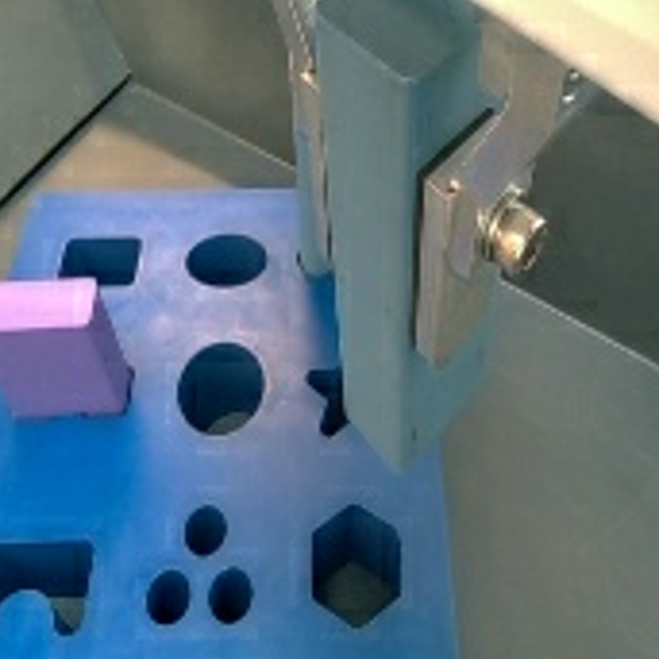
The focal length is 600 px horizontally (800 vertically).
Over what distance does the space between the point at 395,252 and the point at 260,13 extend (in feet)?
1.109

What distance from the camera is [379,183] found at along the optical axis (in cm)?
12.6

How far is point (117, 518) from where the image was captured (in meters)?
0.271

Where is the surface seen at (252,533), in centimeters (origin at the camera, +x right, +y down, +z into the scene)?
(-3.4, 6.8, 26.6)

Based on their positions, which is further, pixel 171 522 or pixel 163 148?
pixel 163 148

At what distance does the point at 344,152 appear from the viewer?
130 mm

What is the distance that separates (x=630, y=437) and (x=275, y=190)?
0.240 m

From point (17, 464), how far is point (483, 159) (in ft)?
0.833

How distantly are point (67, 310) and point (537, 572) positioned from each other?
0.811 ft

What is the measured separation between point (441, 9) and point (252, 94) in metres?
0.358

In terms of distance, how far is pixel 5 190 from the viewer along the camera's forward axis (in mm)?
441

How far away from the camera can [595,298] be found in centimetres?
37.4

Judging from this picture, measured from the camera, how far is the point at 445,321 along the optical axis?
5.44 inches

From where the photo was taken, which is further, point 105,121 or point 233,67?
point 105,121

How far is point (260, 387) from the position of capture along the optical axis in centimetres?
32.1

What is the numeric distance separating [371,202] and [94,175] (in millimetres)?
377

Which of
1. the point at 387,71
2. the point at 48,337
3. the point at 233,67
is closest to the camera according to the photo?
the point at 387,71

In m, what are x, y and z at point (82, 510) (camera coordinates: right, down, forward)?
(-0.111, 0.061, 0.273)

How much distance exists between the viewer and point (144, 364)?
0.312 metres

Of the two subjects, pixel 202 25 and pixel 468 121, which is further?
pixel 202 25

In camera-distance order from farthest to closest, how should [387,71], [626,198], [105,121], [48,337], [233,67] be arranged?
[105,121], [233,67], [626,198], [48,337], [387,71]

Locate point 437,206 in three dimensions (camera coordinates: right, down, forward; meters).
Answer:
(0.022, -0.018, 0.121)

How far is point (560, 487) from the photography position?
329 mm
